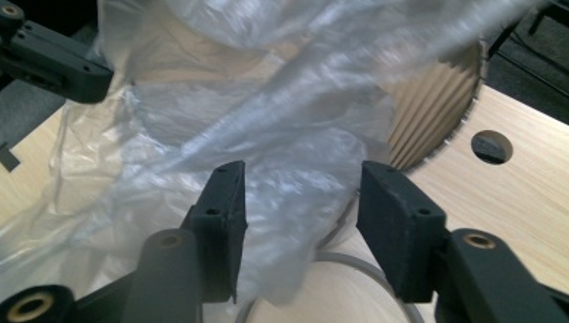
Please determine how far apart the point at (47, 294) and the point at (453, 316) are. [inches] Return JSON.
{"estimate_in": 3.0}

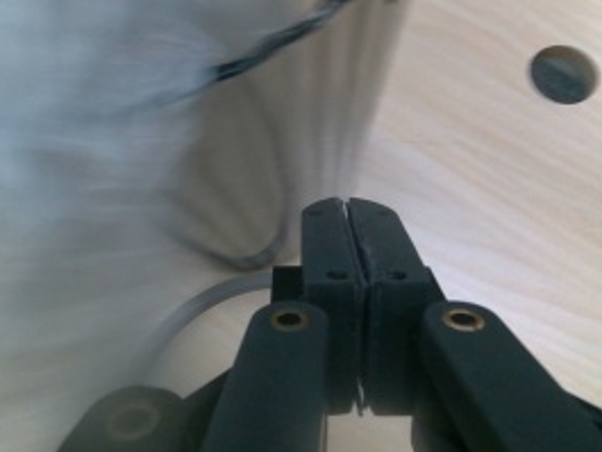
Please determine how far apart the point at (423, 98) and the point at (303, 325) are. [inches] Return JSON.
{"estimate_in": 12.8}

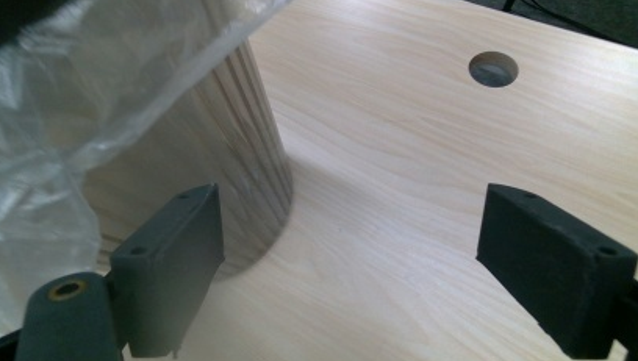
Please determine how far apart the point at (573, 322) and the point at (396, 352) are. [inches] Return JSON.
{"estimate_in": 8.6}

